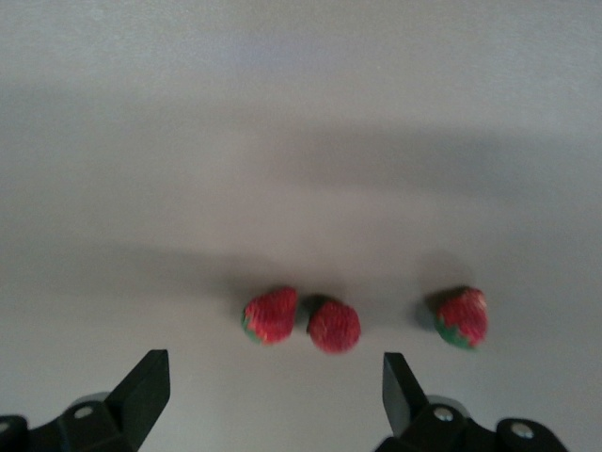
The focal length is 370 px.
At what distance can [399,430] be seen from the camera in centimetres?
12.0

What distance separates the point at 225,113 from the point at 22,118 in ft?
0.36

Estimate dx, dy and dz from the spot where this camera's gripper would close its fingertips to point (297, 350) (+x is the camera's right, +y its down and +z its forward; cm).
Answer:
(0.7, 2.5, 8.7)

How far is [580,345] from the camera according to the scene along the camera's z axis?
9.79 inches

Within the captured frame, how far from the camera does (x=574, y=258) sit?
22.5cm

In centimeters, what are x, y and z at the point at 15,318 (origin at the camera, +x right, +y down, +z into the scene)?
(-19.2, 6.1, 24.1)

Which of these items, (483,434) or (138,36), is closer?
(483,434)

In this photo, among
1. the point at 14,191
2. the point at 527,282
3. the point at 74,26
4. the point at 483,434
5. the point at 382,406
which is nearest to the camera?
the point at 483,434

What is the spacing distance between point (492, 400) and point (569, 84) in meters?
0.22

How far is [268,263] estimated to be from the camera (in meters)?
0.23

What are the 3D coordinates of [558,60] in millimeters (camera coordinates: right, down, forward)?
(130, -85, 184)

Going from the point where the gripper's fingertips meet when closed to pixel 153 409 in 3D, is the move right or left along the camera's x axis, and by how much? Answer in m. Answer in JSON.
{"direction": "left", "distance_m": 0.045}

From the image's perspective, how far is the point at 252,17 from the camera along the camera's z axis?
0.18 meters

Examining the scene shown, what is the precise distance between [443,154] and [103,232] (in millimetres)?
204

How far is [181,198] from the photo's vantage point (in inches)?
8.30

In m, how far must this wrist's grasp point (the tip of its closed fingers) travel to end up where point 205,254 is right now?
0.09

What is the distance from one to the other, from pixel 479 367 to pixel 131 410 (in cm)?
23.2

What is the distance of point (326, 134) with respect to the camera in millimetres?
198

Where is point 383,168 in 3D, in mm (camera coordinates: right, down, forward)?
(45, -33, 205)

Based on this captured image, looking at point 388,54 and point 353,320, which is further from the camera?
point 353,320

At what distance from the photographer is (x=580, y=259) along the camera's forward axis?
0.23 metres

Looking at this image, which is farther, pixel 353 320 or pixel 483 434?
pixel 353 320

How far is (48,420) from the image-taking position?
27.2 centimetres

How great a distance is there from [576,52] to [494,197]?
8.1 cm

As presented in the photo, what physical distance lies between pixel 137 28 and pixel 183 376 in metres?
0.22

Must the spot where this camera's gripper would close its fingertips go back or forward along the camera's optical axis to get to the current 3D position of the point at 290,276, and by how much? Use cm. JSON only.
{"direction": "forward", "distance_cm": 6.6}

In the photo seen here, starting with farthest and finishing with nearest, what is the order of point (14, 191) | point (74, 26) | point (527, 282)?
point (527, 282)
point (14, 191)
point (74, 26)
